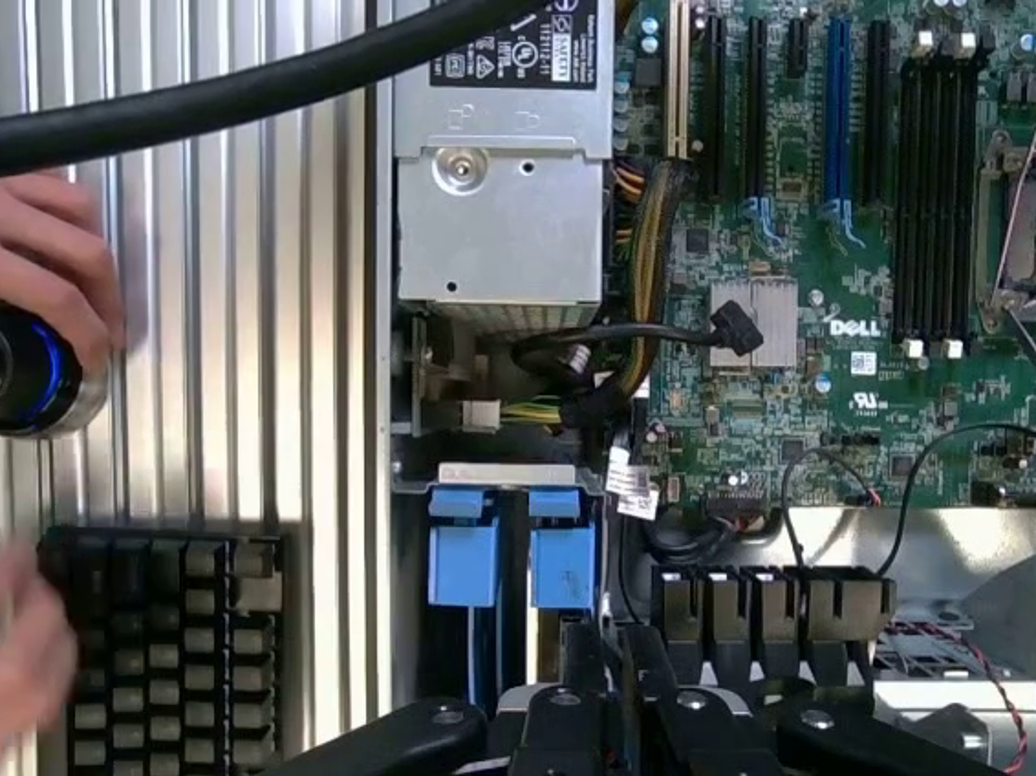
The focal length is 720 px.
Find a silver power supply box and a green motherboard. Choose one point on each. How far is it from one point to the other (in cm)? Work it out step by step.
Silver power supply box: pixel (504, 123), depth ≈ 21.6 cm
Green motherboard: pixel (861, 129), depth ≈ 36.3 cm
Difference across the image ≈ 18.2 cm
Depth difference = 36.3 − 21.6 = 14.7 cm
Total distance = √(difference across the image² + depth difference²) = √(18.2² + 14.7²) = 23.4 cm
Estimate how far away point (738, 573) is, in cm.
31.9
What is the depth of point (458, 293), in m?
0.221
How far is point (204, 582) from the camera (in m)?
0.360
